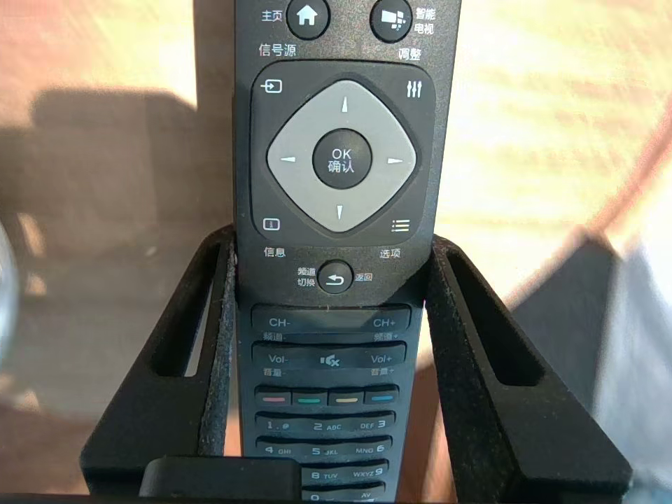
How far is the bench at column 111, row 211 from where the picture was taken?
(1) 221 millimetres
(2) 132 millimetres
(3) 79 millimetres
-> (2)
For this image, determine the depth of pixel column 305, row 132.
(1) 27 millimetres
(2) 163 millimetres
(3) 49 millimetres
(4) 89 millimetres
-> (4)
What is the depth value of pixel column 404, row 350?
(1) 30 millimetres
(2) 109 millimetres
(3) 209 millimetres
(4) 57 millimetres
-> (2)
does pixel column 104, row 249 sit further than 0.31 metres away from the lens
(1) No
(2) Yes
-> (1)
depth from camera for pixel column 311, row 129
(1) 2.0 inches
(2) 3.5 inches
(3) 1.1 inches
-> (2)
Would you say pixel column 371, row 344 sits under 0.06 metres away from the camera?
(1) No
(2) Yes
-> (1)
